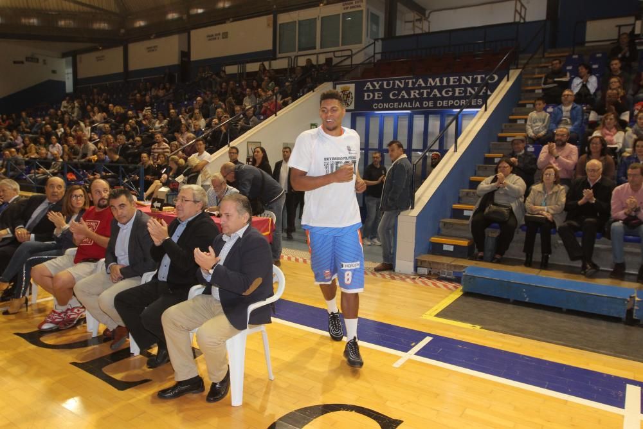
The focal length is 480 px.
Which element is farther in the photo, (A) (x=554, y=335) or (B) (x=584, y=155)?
(B) (x=584, y=155)

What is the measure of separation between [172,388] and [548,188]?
16.9ft

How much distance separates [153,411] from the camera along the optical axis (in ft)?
9.53

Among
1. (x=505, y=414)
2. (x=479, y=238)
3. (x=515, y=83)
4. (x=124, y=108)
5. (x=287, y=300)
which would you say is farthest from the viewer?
(x=124, y=108)

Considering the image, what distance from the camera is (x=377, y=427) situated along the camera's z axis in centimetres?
276

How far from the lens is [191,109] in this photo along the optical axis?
14711 millimetres

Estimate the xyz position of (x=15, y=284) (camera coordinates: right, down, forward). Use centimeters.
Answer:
(-299, 68, 466)

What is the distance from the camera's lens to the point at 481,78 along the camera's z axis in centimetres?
1005

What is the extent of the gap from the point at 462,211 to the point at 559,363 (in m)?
3.66

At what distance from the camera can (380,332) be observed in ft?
14.0

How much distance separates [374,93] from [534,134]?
185 inches

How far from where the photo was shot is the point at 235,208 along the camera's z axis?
304 centimetres

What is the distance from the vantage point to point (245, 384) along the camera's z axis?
326cm

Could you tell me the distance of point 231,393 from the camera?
3055 mm

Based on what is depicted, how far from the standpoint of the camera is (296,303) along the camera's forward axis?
16.7 feet

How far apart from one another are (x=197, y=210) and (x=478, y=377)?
2.35 m

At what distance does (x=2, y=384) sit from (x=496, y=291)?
4607mm

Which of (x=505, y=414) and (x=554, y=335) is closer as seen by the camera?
(x=505, y=414)

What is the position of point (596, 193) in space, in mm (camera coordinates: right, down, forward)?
(3417, -256, 5930)

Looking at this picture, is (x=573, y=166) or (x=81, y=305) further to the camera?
(x=573, y=166)

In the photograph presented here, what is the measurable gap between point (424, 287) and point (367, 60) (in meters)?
9.89

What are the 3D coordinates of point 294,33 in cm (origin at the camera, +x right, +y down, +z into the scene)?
(-95, -642, 1695)

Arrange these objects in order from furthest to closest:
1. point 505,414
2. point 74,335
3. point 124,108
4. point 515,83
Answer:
1. point 124,108
2. point 515,83
3. point 74,335
4. point 505,414
